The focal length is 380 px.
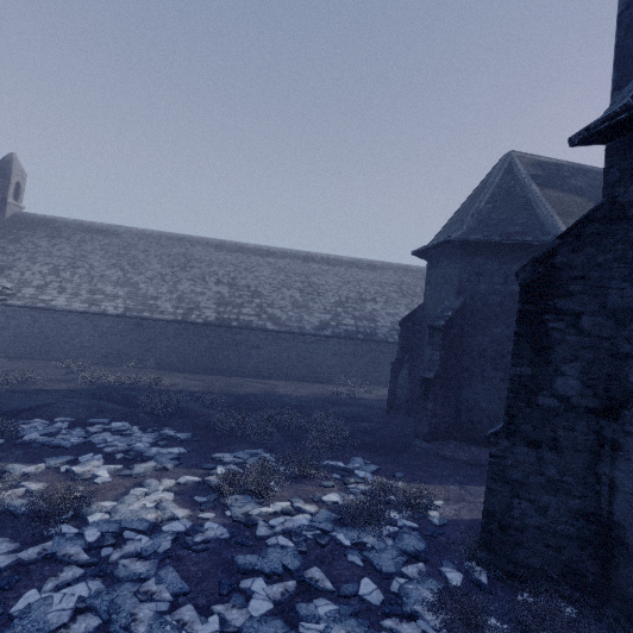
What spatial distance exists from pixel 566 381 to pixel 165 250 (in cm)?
2660

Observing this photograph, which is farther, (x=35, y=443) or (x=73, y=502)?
(x=35, y=443)

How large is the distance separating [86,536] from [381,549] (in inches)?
187

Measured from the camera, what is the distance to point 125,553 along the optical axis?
599 centimetres

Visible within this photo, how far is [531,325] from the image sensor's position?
6.16m

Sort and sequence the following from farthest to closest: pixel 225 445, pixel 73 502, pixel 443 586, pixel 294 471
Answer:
pixel 225 445
pixel 294 471
pixel 73 502
pixel 443 586

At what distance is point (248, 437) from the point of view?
1203 cm

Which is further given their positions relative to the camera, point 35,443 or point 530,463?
point 35,443

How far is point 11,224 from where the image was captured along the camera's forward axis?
2609 cm

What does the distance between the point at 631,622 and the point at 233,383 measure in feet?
56.9

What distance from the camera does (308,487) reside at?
353 inches

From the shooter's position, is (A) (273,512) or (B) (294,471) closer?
(A) (273,512)

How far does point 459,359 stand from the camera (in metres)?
13.9

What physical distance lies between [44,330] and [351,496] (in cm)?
2097

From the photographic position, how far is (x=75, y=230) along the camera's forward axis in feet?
88.6

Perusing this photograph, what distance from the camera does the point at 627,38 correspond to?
843 centimetres

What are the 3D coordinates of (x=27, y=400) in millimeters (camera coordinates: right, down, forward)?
(-9933, 2840, 13642)

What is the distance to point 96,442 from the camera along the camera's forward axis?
33.5ft

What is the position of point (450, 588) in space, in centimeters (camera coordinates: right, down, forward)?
(192, 385, 563)

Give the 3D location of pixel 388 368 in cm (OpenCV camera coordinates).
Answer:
(471, 328, 2484)

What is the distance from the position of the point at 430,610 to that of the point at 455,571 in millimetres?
1216

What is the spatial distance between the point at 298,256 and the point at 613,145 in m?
25.0

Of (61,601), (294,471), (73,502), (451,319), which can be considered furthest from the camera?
(451,319)
